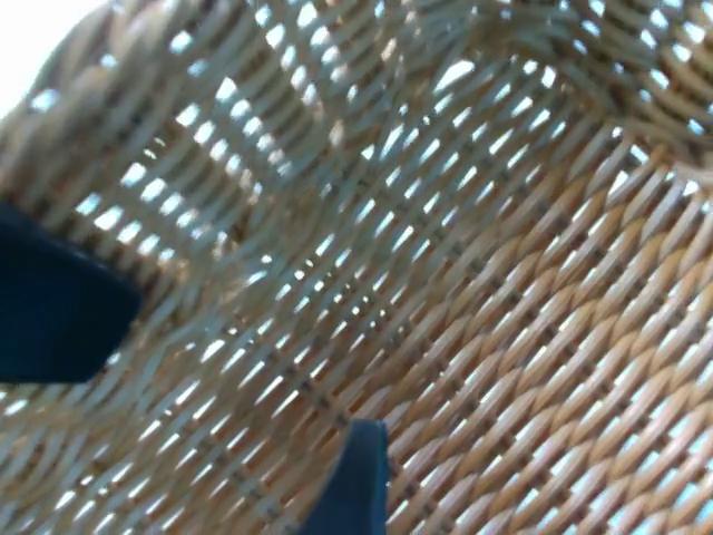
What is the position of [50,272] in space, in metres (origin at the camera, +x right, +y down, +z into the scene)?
(-0.052, -0.002, 0.117)

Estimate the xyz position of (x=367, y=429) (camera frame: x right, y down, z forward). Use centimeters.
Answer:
(0.2, 2.3, 11.1)

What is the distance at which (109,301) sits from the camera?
5.03 inches

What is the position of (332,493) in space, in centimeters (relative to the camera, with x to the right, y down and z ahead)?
(-0.3, 2.7, 9.0)

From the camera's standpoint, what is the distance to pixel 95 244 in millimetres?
131

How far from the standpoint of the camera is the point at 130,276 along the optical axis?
138 mm

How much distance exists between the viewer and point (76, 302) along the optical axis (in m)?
0.123

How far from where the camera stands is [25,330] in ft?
0.391

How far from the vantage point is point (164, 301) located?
148 mm

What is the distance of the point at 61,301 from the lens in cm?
12.1

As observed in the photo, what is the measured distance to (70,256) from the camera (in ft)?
0.390

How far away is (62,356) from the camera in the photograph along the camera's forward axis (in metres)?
0.127
